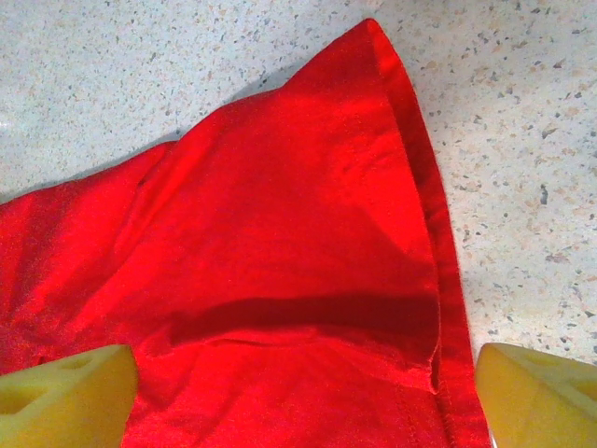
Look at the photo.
closer to camera: the point at (201, 233) or the point at (90, 337)? The point at (201, 233)
Checking: how far is the point at (39, 208) from my camera right now? 32.0 cm
Which one is less deep in the scene, the point at (127, 148) or the point at (502, 192)? The point at (502, 192)
What's the depth to the point at (86, 273)? 29.3 cm
Checking: how far is the point at (376, 107) from my camera right now? 14.6 cm
In three-dimensional space, how far apart are the point at (376, 107) and the point at (127, 148)? 20.6 cm
Now find how far the point at (201, 233) is from the point at (86, 273). 13.6 cm
